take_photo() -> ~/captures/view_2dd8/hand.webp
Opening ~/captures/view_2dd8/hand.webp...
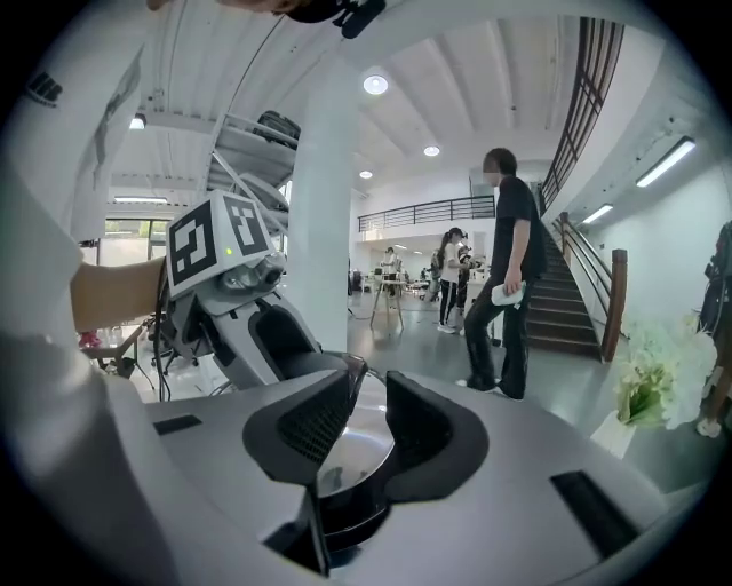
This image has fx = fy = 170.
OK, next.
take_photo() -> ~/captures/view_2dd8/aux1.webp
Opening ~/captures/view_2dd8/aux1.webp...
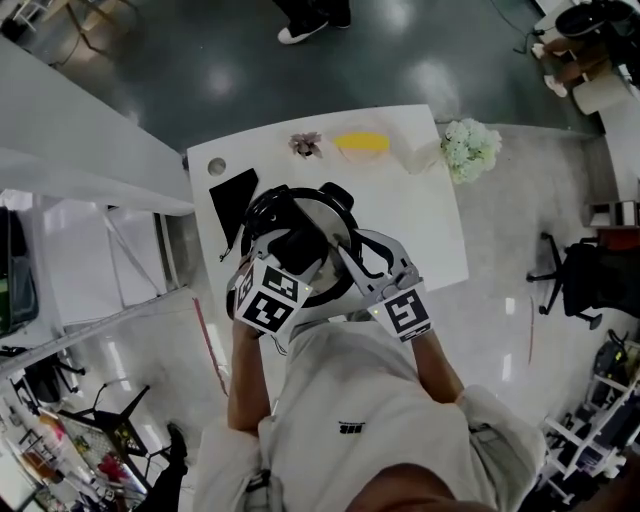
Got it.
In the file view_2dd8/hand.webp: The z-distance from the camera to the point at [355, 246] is 7.58 m.
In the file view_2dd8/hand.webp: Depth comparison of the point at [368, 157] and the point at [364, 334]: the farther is the point at [368, 157].
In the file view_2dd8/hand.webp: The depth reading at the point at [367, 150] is 5.98 m.
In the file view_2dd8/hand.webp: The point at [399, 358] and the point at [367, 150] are 7.58 m apart.
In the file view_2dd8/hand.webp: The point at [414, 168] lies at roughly 6.22 m from the camera.
